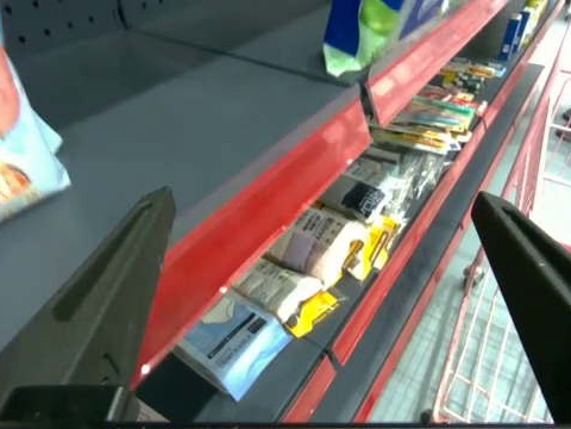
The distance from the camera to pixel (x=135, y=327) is 10.1 centimeters.
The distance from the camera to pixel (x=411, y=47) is 36.5 centimeters.
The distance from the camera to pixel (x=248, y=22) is 46.7 centimeters.
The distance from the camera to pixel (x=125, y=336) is 9.5 centimeters.
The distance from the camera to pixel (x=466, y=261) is 132.0 centimeters.
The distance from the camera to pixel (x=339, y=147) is 29.4 centimeters.
